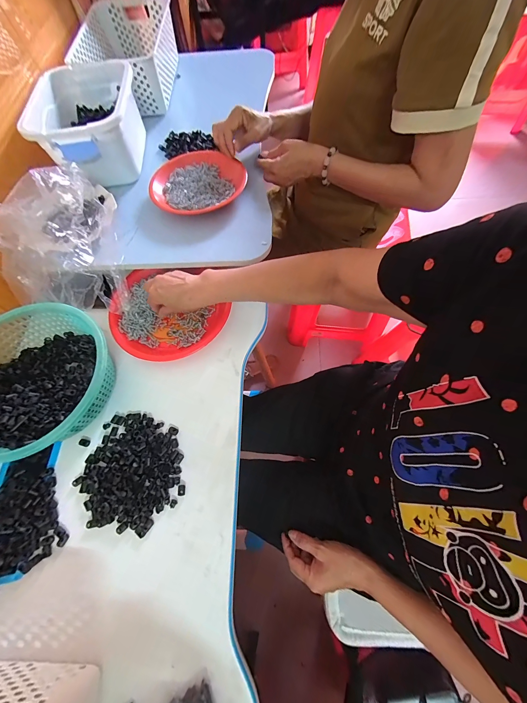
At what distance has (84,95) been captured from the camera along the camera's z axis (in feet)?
2.079

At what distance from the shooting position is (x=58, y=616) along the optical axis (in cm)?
35.5

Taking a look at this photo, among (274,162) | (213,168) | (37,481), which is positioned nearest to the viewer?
(37,481)

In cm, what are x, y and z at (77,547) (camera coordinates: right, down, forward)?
(-26.9, 28.5, 38.1)

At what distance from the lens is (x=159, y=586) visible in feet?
1.170

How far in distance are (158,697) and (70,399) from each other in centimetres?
39.9

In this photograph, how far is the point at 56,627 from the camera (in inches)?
13.75

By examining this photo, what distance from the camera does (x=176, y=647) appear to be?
0.333 metres

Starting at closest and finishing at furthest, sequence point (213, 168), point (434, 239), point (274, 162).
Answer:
1. point (434, 239)
2. point (274, 162)
3. point (213, 168)

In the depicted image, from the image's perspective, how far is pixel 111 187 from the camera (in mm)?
579

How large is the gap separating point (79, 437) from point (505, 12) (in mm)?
807

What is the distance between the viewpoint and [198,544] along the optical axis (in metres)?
0.369

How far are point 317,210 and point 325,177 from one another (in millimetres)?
105

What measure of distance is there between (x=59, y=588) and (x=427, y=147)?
84.8 centimetres

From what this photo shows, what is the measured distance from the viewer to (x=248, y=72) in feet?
2.861

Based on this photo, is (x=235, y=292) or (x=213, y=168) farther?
(x=213, y=168)

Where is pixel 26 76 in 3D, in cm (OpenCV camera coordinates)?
(-53.6, -62.3, 59.5)

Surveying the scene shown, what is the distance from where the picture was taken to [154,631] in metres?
0.342

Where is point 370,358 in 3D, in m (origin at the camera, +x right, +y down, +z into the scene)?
(0.433, 0.027, 1.068)

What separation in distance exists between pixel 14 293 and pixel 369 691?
106.9 centimetres

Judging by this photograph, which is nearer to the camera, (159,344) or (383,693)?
(159,344)

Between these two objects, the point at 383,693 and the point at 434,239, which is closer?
the point at 434,239

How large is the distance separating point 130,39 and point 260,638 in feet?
6.192
